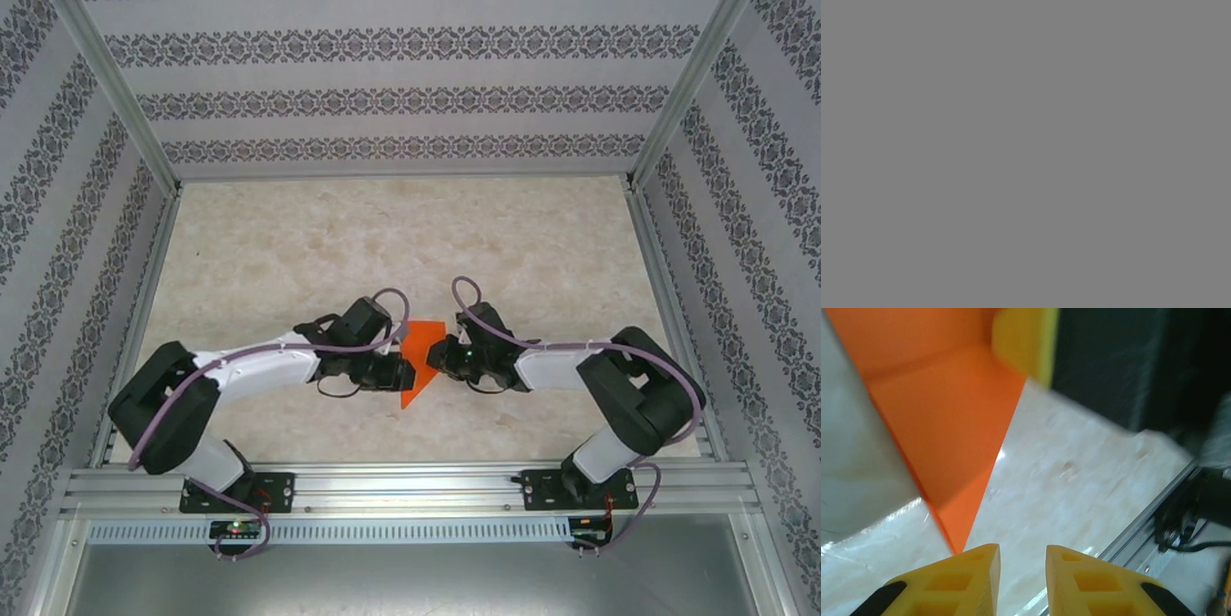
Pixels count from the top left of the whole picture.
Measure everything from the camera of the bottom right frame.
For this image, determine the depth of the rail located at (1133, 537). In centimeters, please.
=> 27.2cm
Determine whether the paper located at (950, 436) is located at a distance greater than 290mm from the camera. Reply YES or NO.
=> NO
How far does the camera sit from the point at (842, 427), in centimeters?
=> 9.1cm
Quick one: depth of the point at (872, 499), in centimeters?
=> 10.3cm
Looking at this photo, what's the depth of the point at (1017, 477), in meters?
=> 0.149m
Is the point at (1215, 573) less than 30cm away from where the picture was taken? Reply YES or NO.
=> NO
